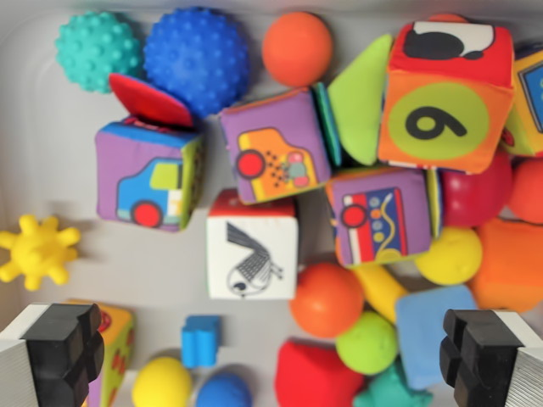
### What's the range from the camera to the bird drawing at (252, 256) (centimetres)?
Around 36.7cm

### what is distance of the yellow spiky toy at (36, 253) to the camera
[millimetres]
Around 396mm

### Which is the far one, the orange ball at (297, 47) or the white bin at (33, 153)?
The white bin

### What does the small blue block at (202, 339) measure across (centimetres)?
Around 3.8cm

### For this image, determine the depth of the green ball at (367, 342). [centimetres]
Around 41.6cm

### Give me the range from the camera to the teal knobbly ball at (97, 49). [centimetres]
Around 34.4cm

